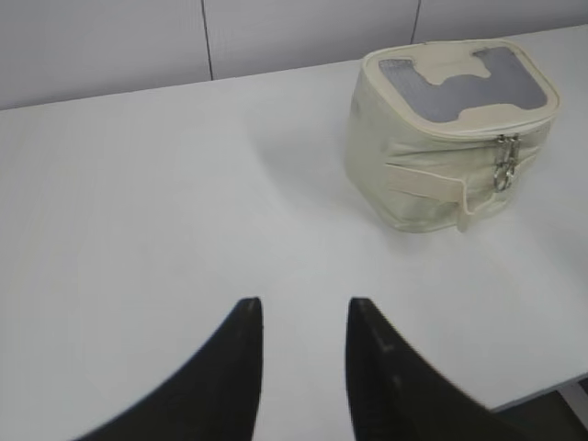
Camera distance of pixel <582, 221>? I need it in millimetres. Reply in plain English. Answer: Pixel <582, 221> sits 474 mm from the camera.
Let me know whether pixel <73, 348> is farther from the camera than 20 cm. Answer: yes
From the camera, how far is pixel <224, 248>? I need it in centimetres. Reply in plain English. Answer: Looking through the camera, pixel <224, 248> is about 44.4 cm away.
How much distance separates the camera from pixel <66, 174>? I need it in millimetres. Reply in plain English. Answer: Pixel <66, 174> appears at a camera distance of 516 mm.
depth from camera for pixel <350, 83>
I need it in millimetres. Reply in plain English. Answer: Pixel <350, 83> sits 657 mm from the camera.
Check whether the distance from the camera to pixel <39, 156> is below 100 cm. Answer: yes
